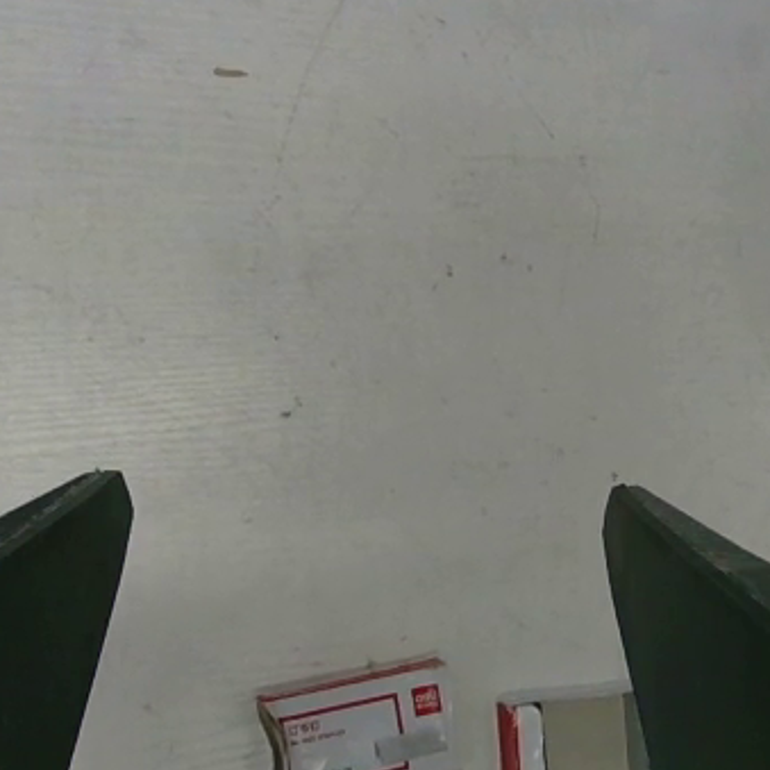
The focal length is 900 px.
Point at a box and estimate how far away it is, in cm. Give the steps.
Pixel: (355, 734)
Edge pixels: (273, 752), (453, 714)
Apparent size = √((453 - 273)² + (752 - 714)²) = 184 px
Actual size ≈ 6.4 cm
Depth = focal length × actual size / apparent size = 900 × 6.4 / 184 = 31.3 cm
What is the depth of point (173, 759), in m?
0.303
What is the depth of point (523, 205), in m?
0.361
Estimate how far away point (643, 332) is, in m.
0.368
